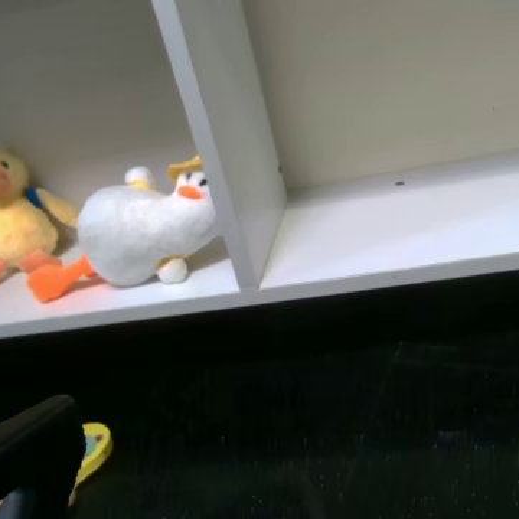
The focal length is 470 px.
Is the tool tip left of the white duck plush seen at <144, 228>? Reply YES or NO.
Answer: NO
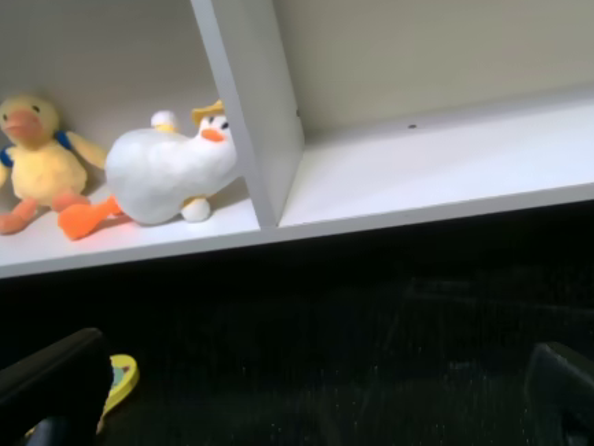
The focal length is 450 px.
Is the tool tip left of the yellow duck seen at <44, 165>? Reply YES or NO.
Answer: NO
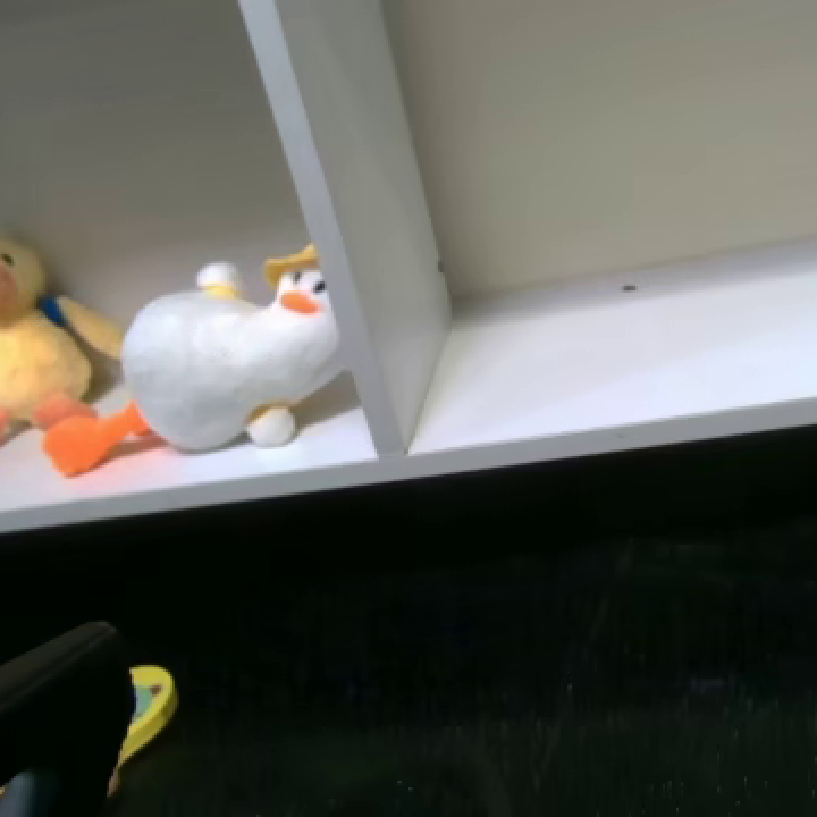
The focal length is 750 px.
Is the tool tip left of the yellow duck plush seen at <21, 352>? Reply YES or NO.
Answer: NO
